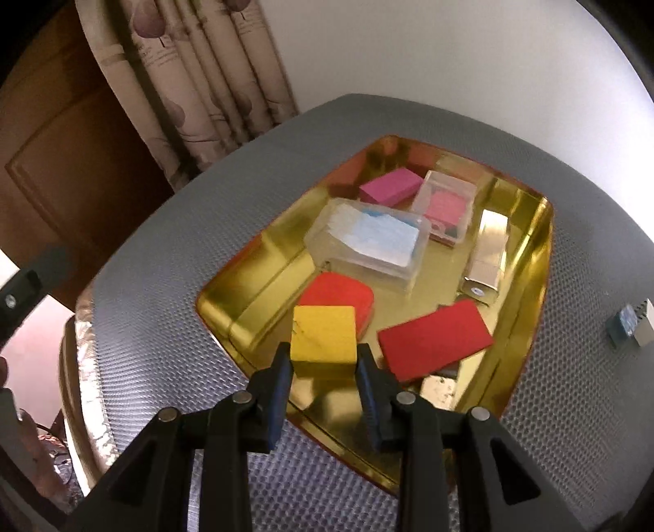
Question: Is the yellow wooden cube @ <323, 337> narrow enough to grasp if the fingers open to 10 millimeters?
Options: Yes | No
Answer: No

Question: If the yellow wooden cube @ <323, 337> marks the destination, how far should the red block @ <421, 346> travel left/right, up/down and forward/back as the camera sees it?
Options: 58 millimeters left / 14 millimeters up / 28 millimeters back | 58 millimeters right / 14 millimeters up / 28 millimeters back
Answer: 58 millimeters left / 14 millimeters up / 28 millimeters back

